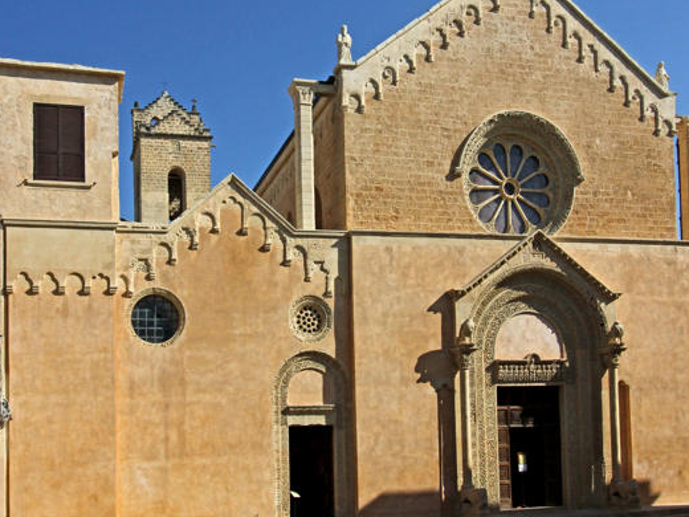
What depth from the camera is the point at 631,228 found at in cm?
2841

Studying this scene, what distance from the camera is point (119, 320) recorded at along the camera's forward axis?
24.0 metres

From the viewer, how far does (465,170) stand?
88.9ft

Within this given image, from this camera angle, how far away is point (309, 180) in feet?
86.2

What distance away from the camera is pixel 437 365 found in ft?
85.8

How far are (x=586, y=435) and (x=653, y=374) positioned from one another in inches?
94.2

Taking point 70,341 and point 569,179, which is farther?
point 569,179

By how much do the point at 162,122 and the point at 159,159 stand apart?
1.62 metres

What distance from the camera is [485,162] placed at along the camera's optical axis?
27809 mm

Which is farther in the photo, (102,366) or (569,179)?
(569,179)

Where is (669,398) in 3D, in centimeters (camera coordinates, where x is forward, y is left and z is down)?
(2790, -812, 349)

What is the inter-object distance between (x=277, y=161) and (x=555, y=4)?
9754 millimetres

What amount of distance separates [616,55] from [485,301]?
25.3ft

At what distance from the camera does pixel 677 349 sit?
28140 mm

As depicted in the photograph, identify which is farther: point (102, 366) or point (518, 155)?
point (518, 155)

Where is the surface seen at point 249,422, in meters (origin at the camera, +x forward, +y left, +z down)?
(24.73, 2.12, 3.66)

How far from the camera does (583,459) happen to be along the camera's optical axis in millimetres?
27141

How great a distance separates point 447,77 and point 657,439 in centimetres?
1035

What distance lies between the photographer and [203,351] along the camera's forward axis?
24.5 meters

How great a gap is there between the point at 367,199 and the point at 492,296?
3812 millimetres

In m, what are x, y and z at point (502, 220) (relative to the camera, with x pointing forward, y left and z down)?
(27.75, -3.96, -0.95)
